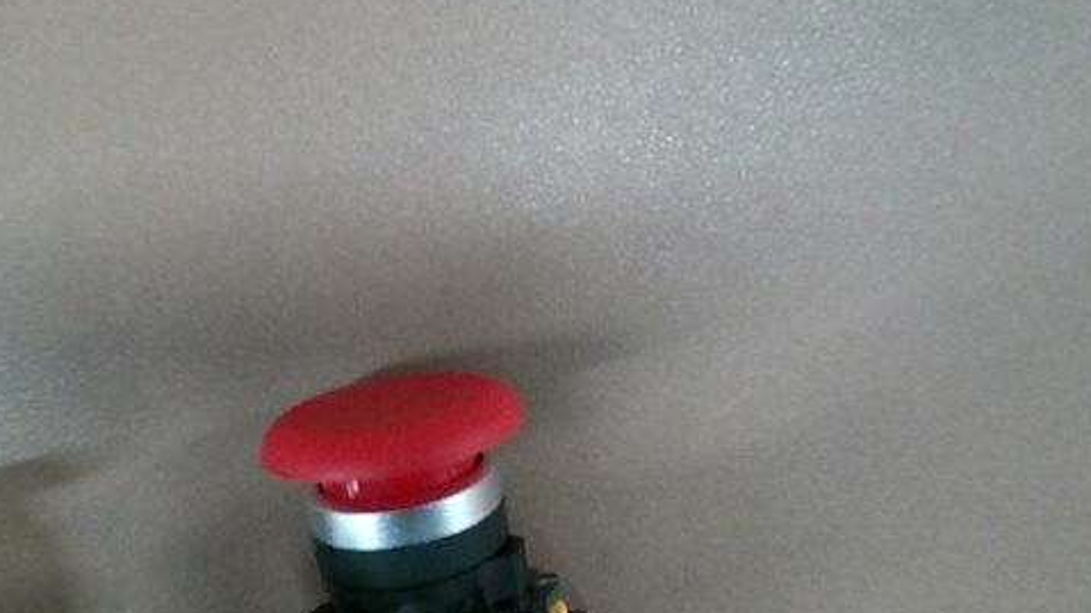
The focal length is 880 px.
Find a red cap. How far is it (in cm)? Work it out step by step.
Position in the image: (386, 443)
Edges: (265, 439), (502, 439)
Span in pixels = 502 - 265 = 237 px
Actual span ≈ 3.6 cm
Depth = focal length × actual span / span in pixels = 880 × 3.6 / 237 = 13.4 cm
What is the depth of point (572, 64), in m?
0.14
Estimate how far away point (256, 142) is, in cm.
14.6
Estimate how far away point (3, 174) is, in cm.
14.6
